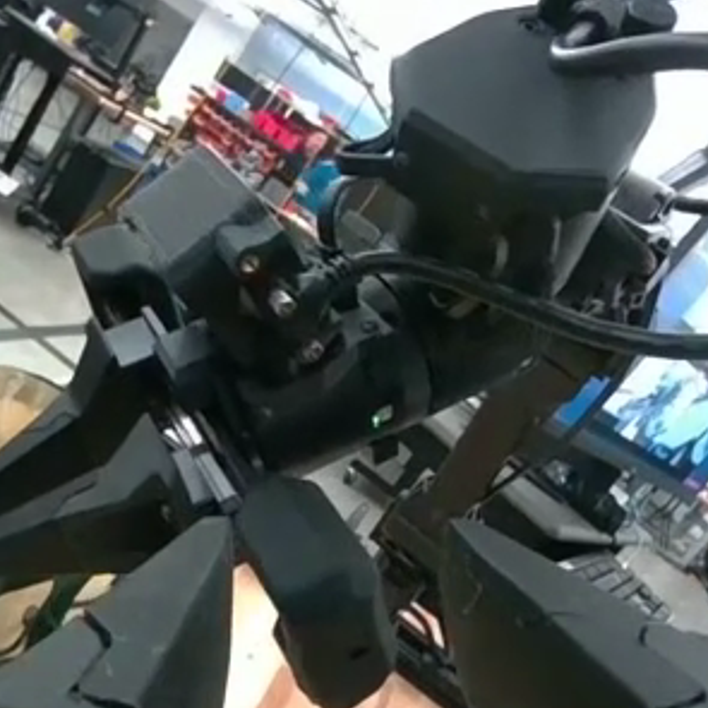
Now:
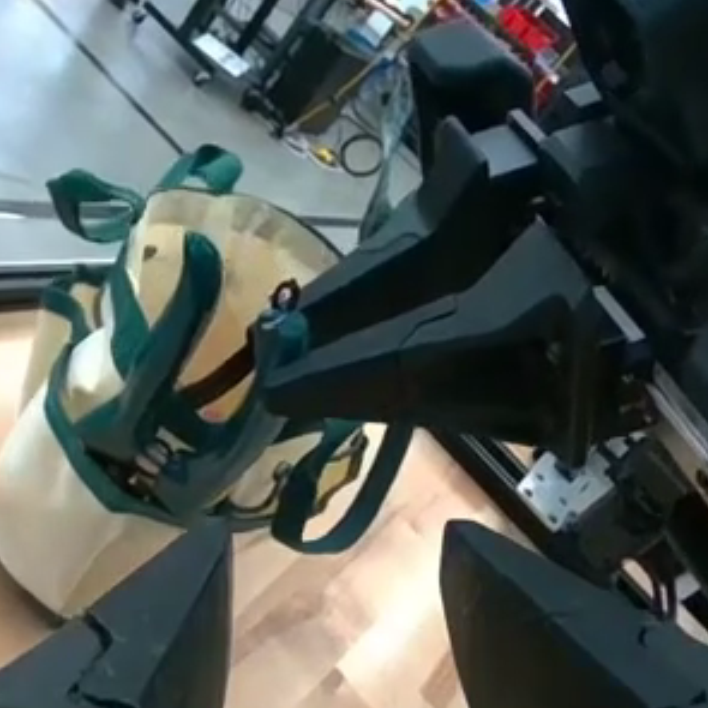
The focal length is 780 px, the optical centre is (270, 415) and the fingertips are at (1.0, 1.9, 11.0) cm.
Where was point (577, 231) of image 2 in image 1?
[189, 407]
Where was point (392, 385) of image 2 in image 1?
[60, 545]
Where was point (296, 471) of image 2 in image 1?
[40, 615]
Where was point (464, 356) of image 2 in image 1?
[110, 518]
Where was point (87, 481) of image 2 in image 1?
out of view
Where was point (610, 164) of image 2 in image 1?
[204, 359]
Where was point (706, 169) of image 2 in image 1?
[255, 368]
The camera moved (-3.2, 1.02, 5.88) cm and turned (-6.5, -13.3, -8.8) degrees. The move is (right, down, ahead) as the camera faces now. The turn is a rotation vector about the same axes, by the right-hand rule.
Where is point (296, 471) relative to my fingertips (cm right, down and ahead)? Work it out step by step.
In image 1: (40, 615)
Lens distortion: small
Corrected for the turn = (40, 615) rotated by (6.5, 13.3, 8.8) degrees = (210, 495)
Shift in x = 210 − 296 = -86 px
Pixels from centre = 210 − 270 = -60 px
Depth = (focal length × move right − pixels from centre × move ahead) ÷ shift = (780 × (-3.2) − (-60) × 5.88) ÷ (-86) = (-2496 − (-352.8)) ÷ (-86) = -2143.2 ÷ (-86) = 24.9 cm
Right of the camera = (x − centre x) × depth ÷ focal length = (296 − 270) × 24.9 ÷ 780 = 0.8 cm
Down from the camera = (y − centre y) × depth ÷ focal length = (471 − 415) × 24.9 ÷ 780 = 1.8 cm
Offset = (right, down, depth) − fingertips = (0.8, 1.8, 24.9) − (1.0, 1.9, 11.0) = (-0.2, -0.1, 13.9) cm
Between the fingers? no
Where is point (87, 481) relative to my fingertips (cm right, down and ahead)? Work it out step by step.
In image 1: out of view, so can't triangulate
Estimated depth ≈ 26.1 cm
Right of the camera = (x − centre x) × depth ÷ focal length = (87 − 270) × 26.1 ÷ 780 = -6.1 cm
Down from the camera = (y − centre y) × depth ÷ focal length = (481 − 415) × 26.1 ÷ 780 = 2.2 cm
Offset = (right, down, depth) − fingertips = (-6.1, 2.2, 26.1) − (1.0, 1.9, 11.0) = (-7.1, 0.3, 15.1) cm
Between the fingers? no
